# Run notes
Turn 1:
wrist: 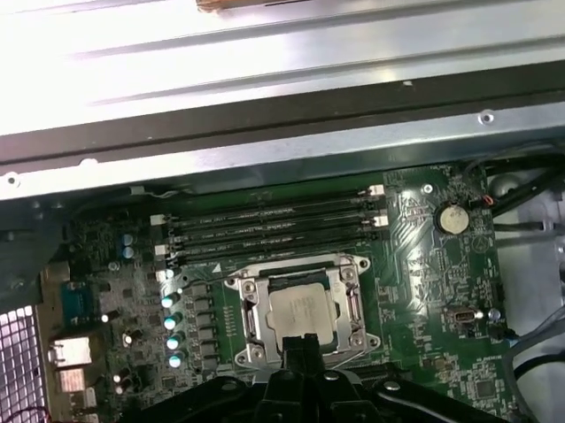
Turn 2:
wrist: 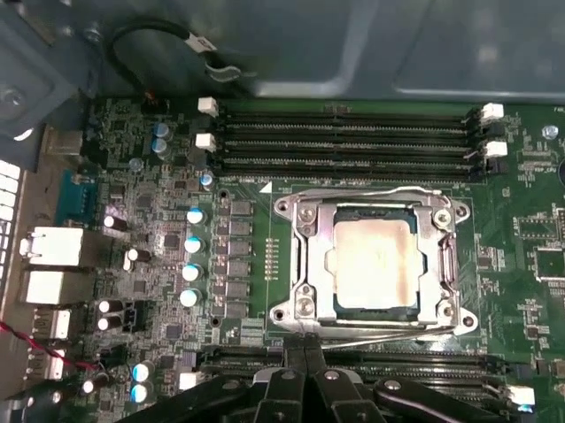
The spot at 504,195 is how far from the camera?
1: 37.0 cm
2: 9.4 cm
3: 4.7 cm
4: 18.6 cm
4
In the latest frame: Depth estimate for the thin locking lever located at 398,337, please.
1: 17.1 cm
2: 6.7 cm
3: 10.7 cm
1
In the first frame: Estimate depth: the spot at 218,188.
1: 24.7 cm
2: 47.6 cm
1
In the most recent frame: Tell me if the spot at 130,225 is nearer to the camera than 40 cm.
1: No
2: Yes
2
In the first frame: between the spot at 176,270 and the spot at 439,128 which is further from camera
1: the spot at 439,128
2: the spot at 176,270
2
